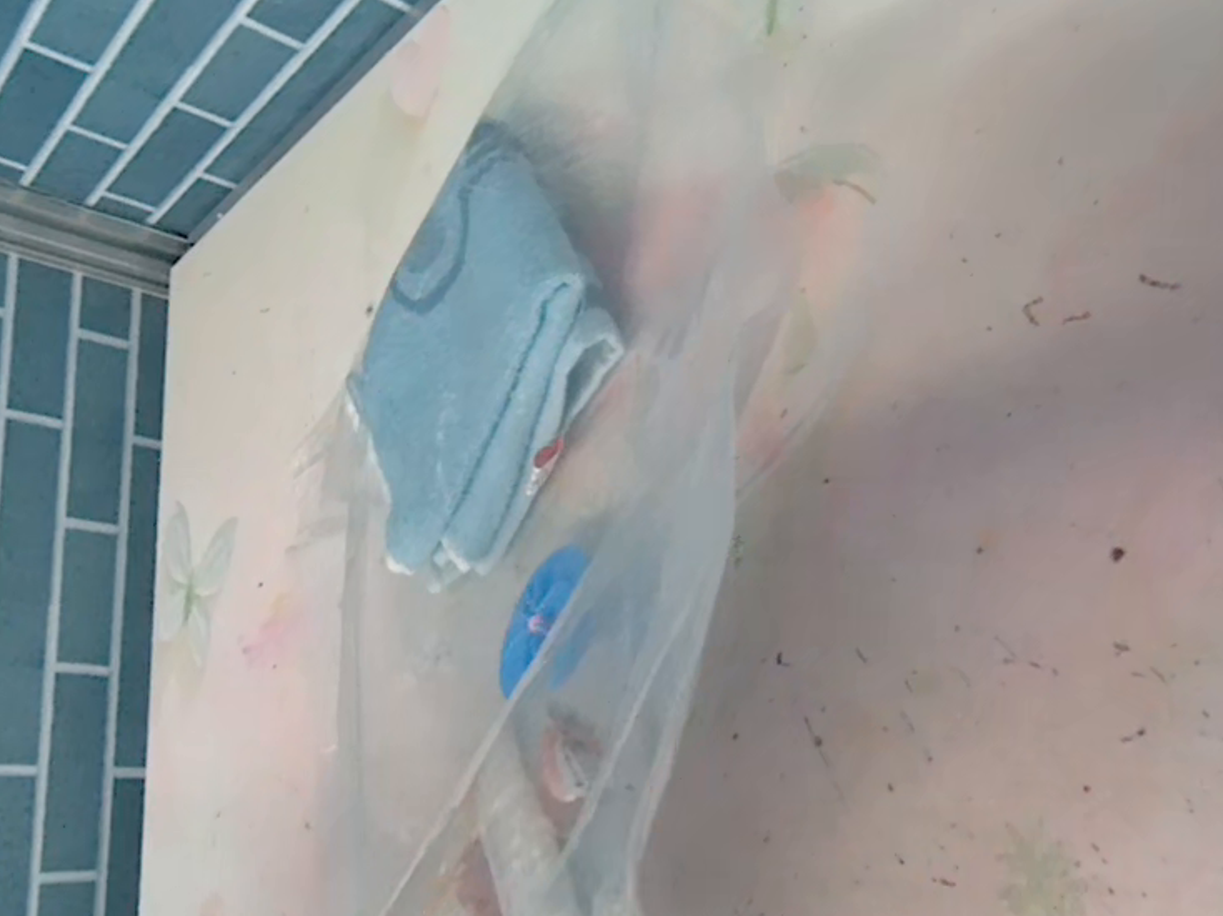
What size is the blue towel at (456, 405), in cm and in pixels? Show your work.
True size: about 12.9 cm
Opposite edges: (385, 534), (558, 222)
Size in the image = sqrt((558 - 385)^2 + (534 - 222)^2) = 357 px
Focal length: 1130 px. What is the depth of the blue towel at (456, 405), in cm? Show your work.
Distance from the camera = focal length * true size / size in the image = 1130 * 12.9 / 357 = 40.8 cm
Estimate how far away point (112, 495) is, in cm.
76.9
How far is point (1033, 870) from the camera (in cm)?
26.8
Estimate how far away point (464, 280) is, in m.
0.405
